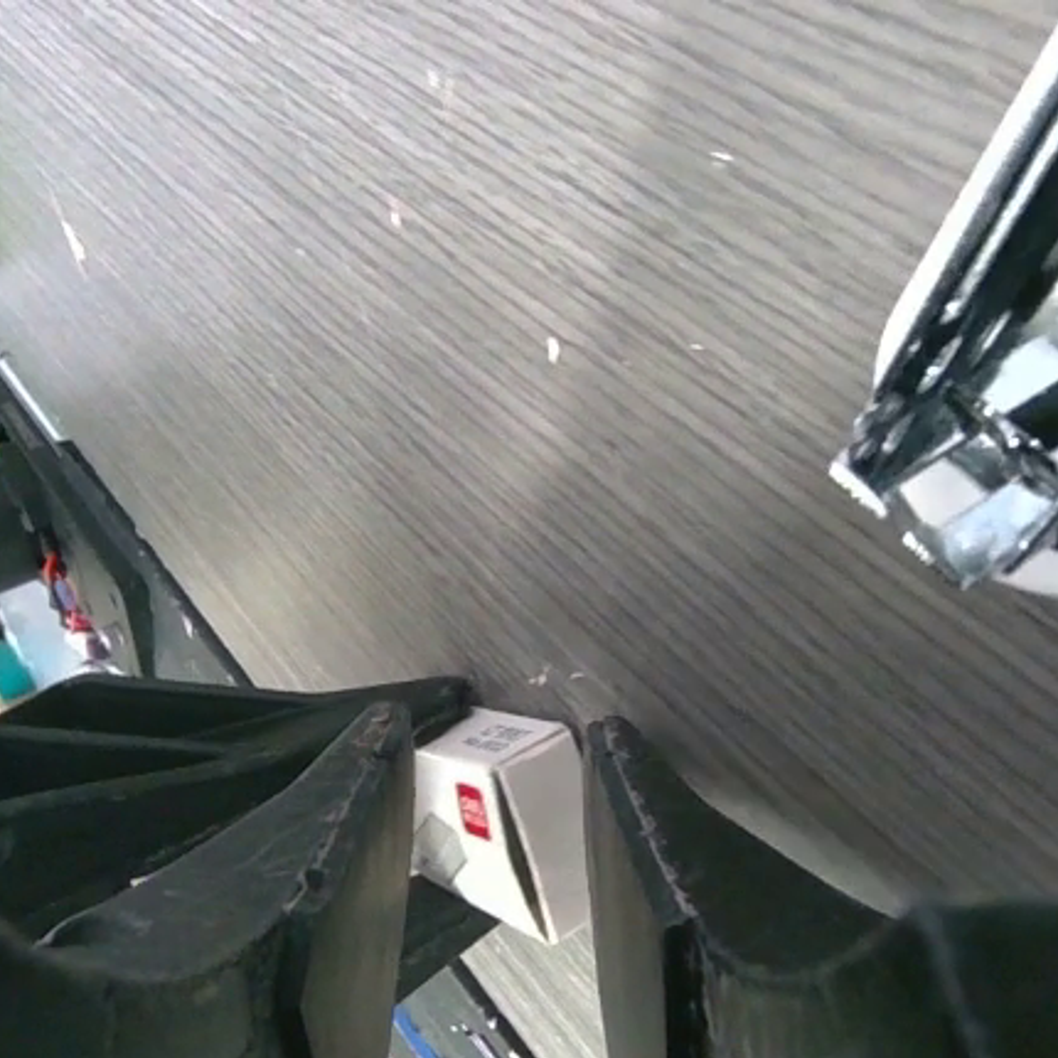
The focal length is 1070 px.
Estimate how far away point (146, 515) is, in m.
0.329
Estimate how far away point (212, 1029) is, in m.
0.049
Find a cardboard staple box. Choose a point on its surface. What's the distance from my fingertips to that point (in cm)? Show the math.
Where the fingertips would meet: at (494, 733), depth ≈ 14.9 cm
Cardboard staple box: at (495, 773), depth ≈ 15.8 cm
Forward = object depth − fingertip depth = 15.8 − 14.9 = 0.9 cm
Right of the fingertips ≈ 0.0 cm
Down from the fingertips ≈ 0.7 cm
Total distance = √(forward² + right² + down²) = √(0.9² + 0.0² + 0.7²) = 1.1 cm
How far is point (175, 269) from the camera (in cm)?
22.1
